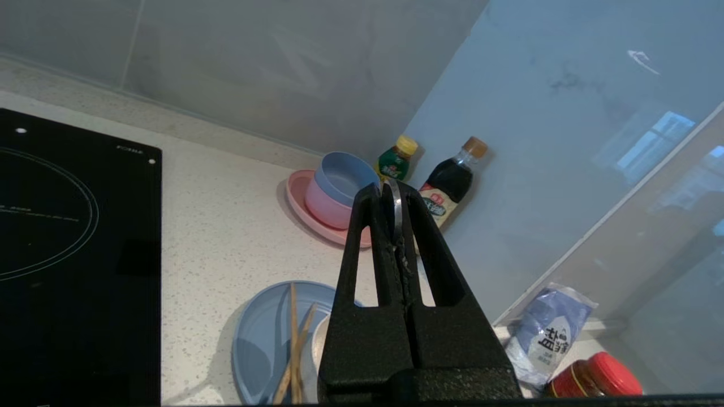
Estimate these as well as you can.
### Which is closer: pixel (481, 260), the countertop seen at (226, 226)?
countertop seen at (226, 226)

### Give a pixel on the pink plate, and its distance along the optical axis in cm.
(304, 214), 59.0 cm

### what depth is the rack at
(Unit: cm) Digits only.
Rack not visible

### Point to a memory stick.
Not in the image

